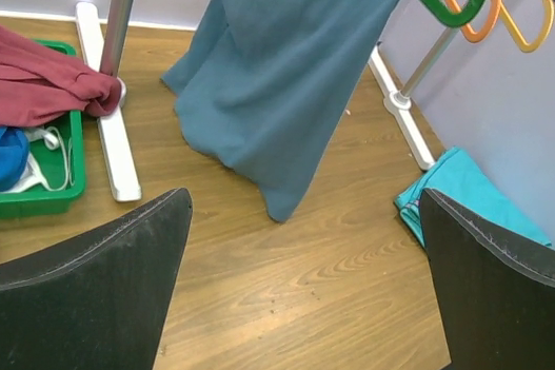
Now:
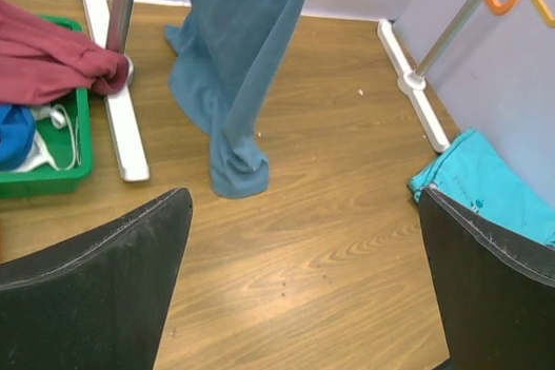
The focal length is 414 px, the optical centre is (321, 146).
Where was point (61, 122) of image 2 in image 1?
[54, 144]
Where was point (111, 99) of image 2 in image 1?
[103, 121]
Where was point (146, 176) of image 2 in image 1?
[138, 196]
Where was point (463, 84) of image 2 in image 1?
[447, 104]
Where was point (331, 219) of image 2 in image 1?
[319, 237]
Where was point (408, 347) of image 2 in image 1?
[395, 362]
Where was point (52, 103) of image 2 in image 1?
[45, 125]
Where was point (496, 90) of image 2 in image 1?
[479, 109]
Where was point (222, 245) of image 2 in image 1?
[212, 263]
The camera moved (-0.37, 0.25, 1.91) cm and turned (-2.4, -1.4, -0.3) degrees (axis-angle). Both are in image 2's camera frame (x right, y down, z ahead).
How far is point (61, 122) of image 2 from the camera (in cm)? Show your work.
Same point in image 1: (54, 144)
Lens distortion: small
Corrected for the turn = (54, 144) rotated by (2.4, 1.4, 0.3) degrees = (68, 125)
Disparity in x = 68 - 61 = 7 px, too small to triangulate
Estimated depth ≈ 50.3 cm
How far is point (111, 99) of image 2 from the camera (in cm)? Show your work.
Same point in image 1: (103, 121)
Lens distortion: small
Corrected for the turn = (103, 121) rotated by (2.4, 1.4, 0.3) degrees = (115, 103)
Disparity in x = 115 - 111 = 4 px, too small to triangulate
Estimated depth ≈ 55.2 cm
